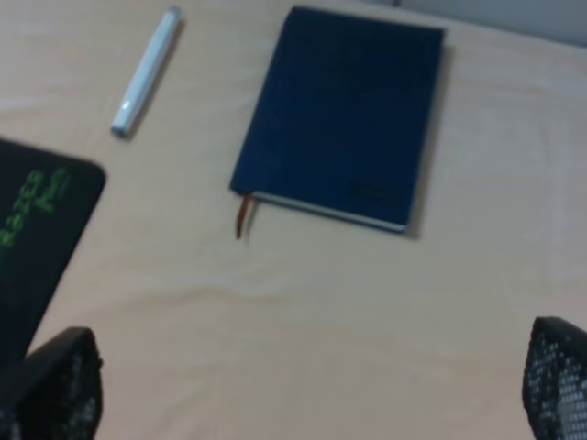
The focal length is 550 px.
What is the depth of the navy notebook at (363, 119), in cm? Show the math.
Physical size ≈ 15.1 cm
Opposite edges: (260, 99), (424, 132)
Size in pixels = √((424 - 260)² + (132 - 99)²) = 167 px
Distance = focal length · physical size / size in pixels = 550 · 15.1 / 167 = 49.7 cm
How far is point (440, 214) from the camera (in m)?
0.48
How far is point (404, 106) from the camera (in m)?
0.50
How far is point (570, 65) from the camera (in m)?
0.54
